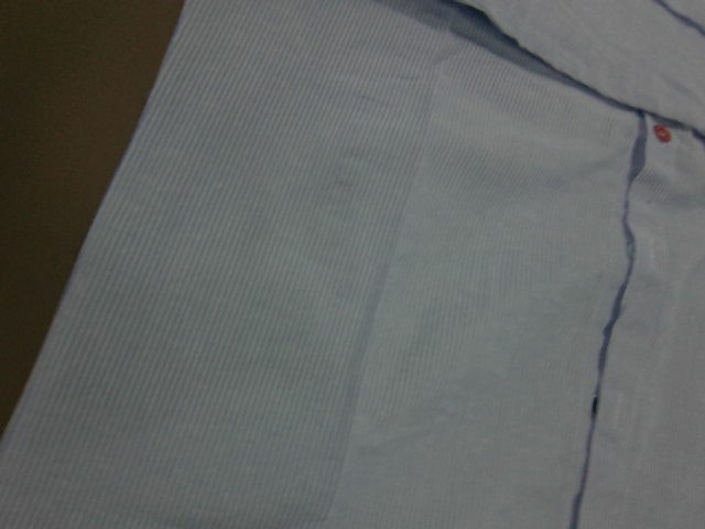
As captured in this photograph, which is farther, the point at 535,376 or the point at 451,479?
the point at 535,376

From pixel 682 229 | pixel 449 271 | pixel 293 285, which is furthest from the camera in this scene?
pixel 682 229

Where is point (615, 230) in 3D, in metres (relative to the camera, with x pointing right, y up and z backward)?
(0.144, 0.020, -0.280)

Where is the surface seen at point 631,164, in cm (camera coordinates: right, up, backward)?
(15.9, 5.9, -29.1)

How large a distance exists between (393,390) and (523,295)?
83mm

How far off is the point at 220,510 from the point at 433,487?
93 millimetres

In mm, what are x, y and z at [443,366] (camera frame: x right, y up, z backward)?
(42, -46, -236)

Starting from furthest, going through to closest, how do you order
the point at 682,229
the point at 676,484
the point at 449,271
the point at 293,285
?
1. the point at 682,229
2. the point at 676,484
3. the point at 449,271
4. the point at 293,285

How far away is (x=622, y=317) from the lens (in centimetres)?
27.4

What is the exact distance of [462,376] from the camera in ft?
0.786

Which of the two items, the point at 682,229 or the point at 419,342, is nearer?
the point at 419,342

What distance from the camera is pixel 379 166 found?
9.43 inches

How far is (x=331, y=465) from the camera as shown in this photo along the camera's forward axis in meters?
0.219

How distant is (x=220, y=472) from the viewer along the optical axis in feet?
0.674

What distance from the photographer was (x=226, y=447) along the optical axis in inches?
8.16

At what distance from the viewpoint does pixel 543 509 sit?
0.247m

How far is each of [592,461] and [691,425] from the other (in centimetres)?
6.6

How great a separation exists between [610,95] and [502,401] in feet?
0.610

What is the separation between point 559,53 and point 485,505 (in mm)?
241

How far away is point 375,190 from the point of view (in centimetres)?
23.8

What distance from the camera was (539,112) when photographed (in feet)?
0.912

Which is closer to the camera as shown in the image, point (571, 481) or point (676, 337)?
point (571, 481)

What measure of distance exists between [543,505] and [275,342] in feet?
0.502
